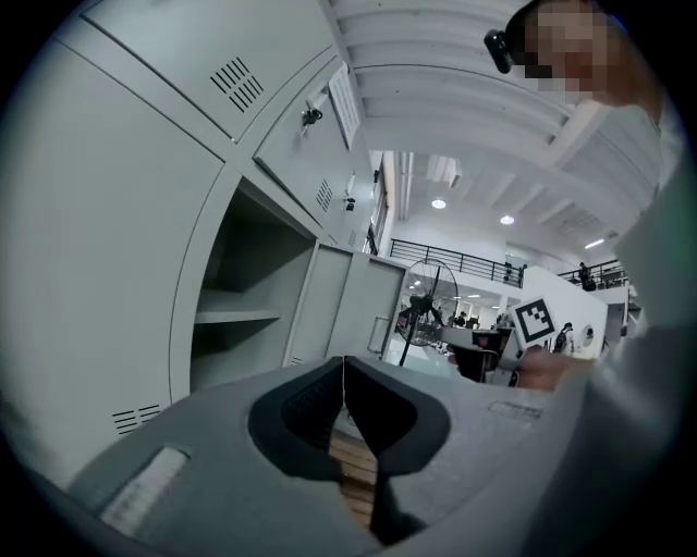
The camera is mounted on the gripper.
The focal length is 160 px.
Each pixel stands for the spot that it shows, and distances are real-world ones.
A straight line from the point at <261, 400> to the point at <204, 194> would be 212 millimeters long.
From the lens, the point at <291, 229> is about 451 millimeters away.
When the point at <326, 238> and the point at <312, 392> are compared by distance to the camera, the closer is the point at <312, 392>.
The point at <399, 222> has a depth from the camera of 6188 millimeters.
